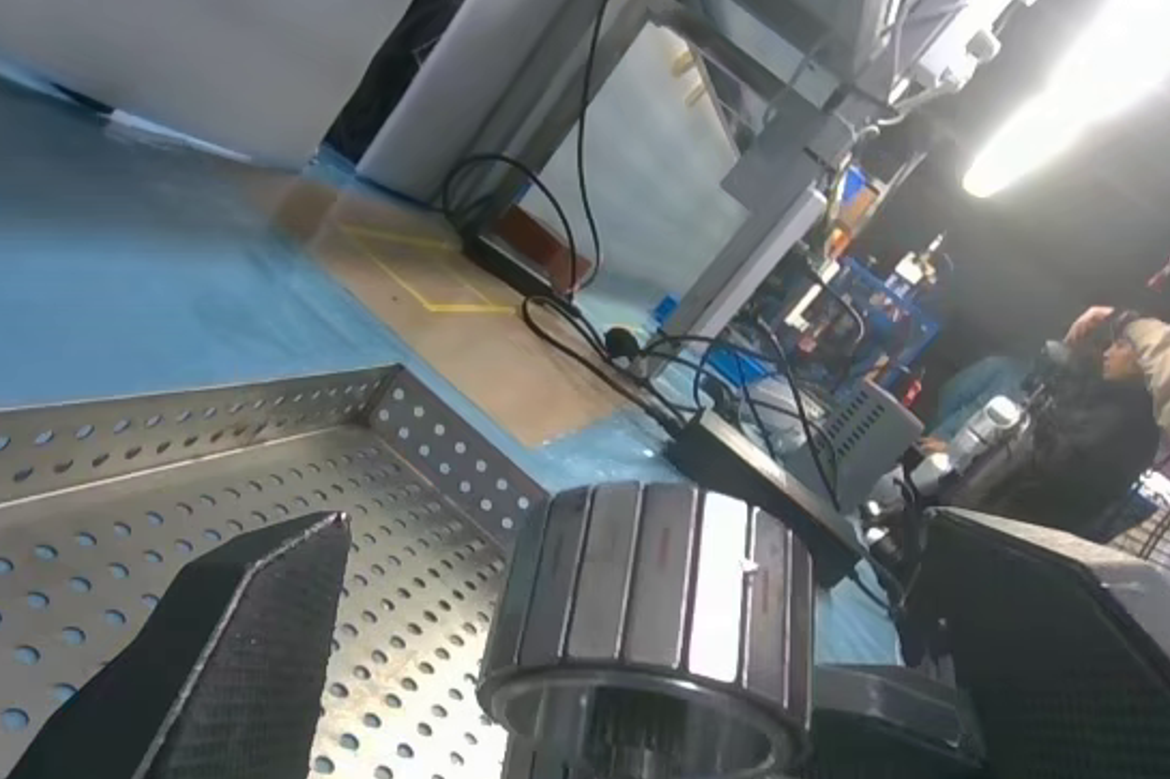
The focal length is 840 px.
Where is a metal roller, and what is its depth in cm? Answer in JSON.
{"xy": [651, 647], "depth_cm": 11.2}
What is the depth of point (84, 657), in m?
0.216
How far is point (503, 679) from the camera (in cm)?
12.3
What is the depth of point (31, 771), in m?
0.060
